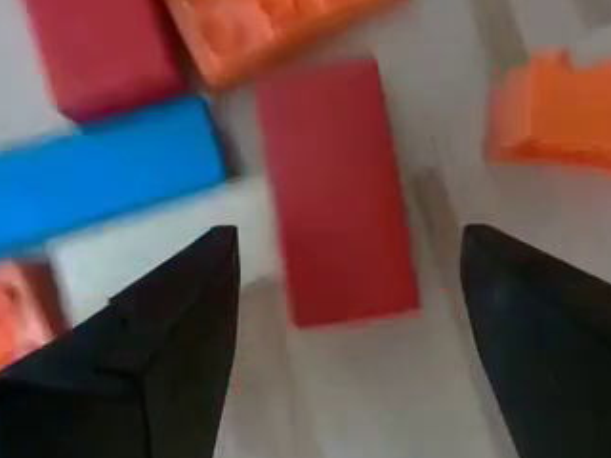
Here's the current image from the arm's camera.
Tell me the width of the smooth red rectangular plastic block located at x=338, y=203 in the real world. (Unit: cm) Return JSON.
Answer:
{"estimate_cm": 2.9}
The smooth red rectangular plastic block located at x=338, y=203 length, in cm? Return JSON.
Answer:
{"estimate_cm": 5.9}
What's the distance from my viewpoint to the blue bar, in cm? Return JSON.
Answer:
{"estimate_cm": 15.4}
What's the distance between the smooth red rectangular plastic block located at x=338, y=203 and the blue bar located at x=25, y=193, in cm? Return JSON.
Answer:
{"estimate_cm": 7.8}
